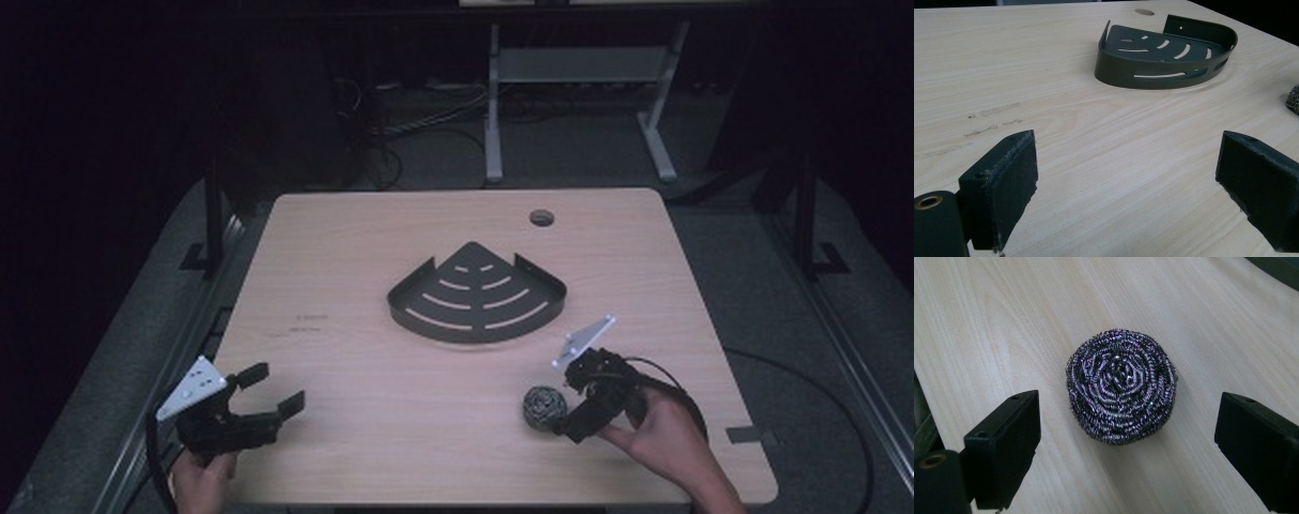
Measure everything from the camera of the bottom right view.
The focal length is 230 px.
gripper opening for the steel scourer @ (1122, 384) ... 2 inches.
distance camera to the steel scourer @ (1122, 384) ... 4 inches.
